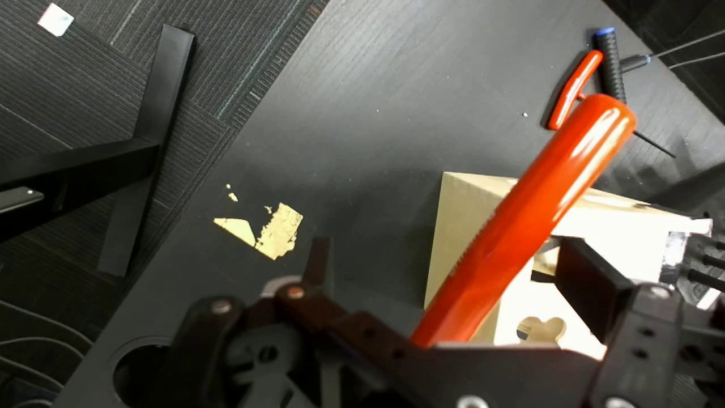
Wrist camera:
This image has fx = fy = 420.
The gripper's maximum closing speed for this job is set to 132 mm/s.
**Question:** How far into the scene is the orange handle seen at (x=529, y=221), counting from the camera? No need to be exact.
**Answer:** I'd say 14 centimeters.

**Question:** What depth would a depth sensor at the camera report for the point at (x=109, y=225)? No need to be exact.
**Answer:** The depth is 101 centimeters.

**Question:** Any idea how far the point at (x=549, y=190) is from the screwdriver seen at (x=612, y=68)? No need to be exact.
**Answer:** I get 32 centimeters.

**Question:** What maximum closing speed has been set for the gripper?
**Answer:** 132 mm/s

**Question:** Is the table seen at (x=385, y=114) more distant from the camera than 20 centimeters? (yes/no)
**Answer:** Yes.

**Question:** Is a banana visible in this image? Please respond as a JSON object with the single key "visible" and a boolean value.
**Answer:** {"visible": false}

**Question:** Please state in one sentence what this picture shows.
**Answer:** A gripper is positioned above a dark table, with a glossy red-orange handle in front of a pale wooden box that has cut-out openings.

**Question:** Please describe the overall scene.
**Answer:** The view looks down on a dark tabletop, with black gripper parts along the lower edge and a large red-orange handle in front of a light wooden box. Hand tools with red and black handles lie near the upper right, and torn pale yellow fragments rest on the table to the left. Patterned dark carpet and a black metal leg are visible beyond the table.

